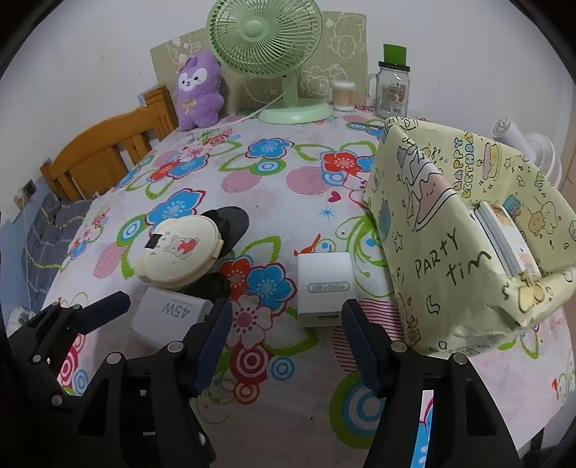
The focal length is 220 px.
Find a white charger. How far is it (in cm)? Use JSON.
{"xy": [327, 283], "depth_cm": 13.9}
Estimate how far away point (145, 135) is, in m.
0.567
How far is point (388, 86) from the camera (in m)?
0.343
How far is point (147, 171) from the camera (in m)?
0.354
